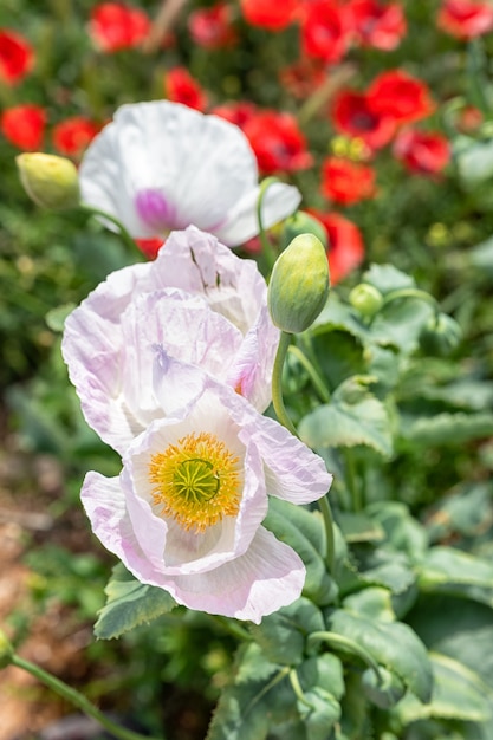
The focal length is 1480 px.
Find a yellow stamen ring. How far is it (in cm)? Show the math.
Pixel: (196, 481)
Endpoints: (183, 437), (208, 526)
Size in the image = √((208 - 183)² + (526 - 437)²) = 92 px
Actual size ≈ 2.8 cm
Depth = focal length · actual size / size in the image = 1480 · 2.8 / 92 = 45.0 cm
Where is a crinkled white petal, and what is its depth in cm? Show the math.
Pixel: (207, 589)
Endpoints: (84, 506), (292, 601)
Size in the image = √((292 - 84)² + (601 - 506)²) = 229 px
Actual size ≈ 6.6 cm
Depth = focal length · actual size / size in the image = 1480 · 6.6 / 229 = 42.7 cm
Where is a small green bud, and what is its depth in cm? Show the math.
Pixel: (299, 284)
Endpoints: (289, 332), (310, 234)
Size in the image = √((310 - 289)² + (332 - 234)²) = 100 px
Actual size ≈ 2.9 cm
Depth = focal length · actual size / size in the image = 1480 · 2.9 / 100 = 42.9 cm
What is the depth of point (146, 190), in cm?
53.1
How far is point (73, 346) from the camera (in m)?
0.45
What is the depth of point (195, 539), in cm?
44.8
